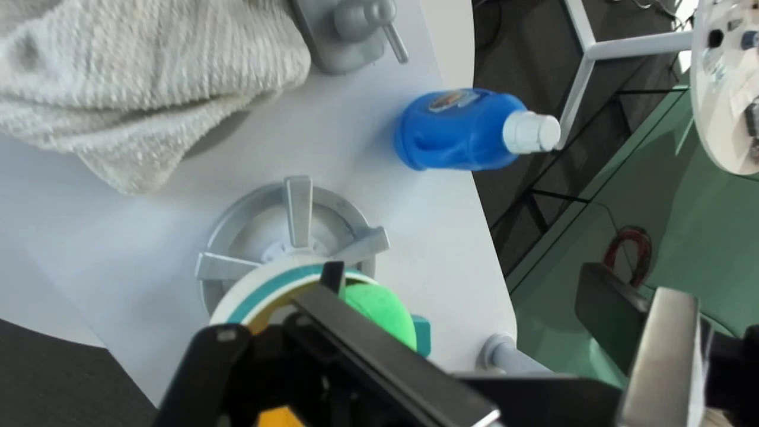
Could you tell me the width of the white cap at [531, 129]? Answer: 0.032 metres
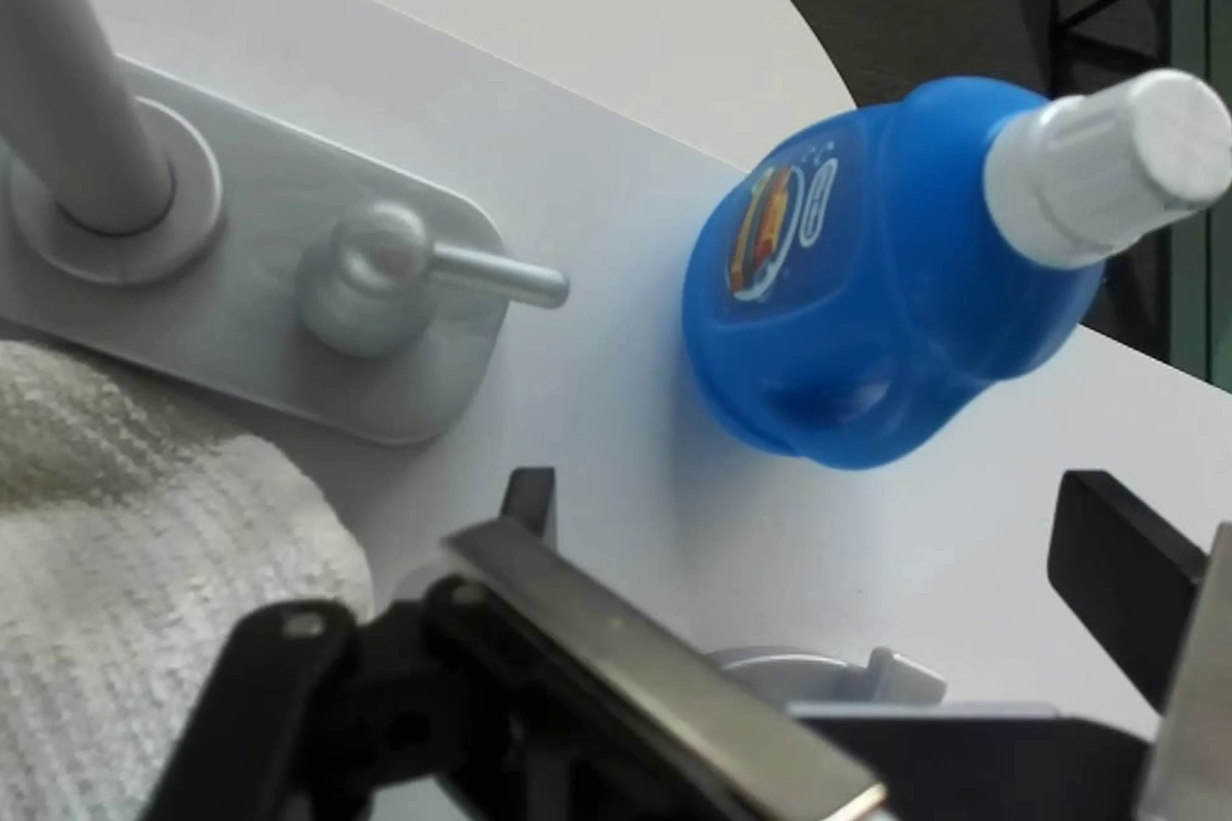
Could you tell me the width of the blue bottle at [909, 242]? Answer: 0.057 metres
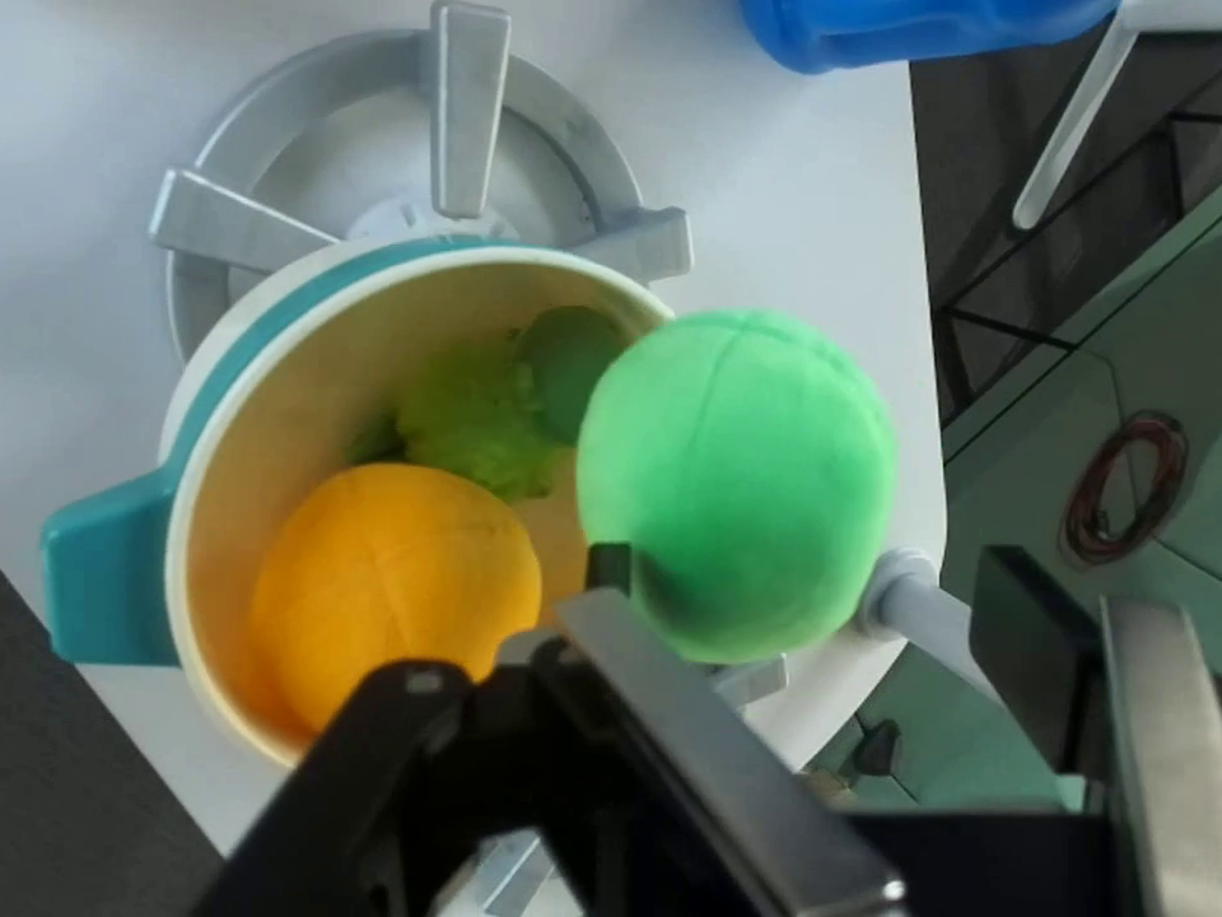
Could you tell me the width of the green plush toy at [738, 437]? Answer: 0.055 metres
